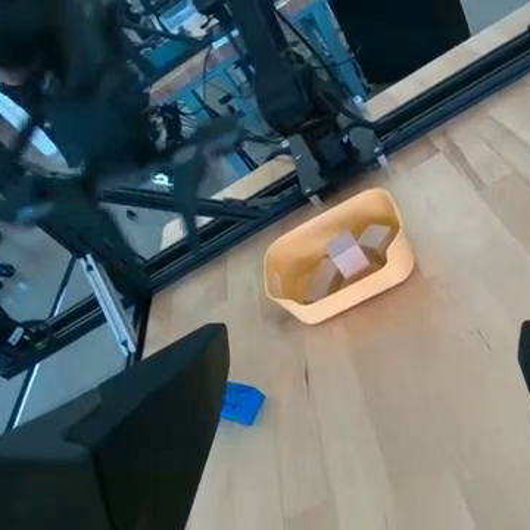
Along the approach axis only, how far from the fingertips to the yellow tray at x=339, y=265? 13.6in
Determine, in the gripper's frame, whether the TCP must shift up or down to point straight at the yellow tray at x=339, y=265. down
